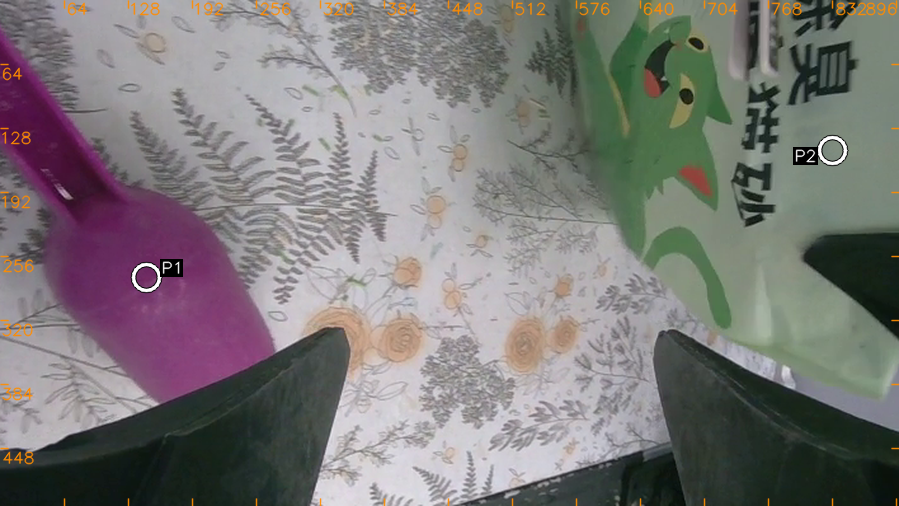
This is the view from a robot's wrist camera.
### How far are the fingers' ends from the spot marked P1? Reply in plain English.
The gap is 0.138 m.

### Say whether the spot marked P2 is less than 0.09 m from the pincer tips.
No

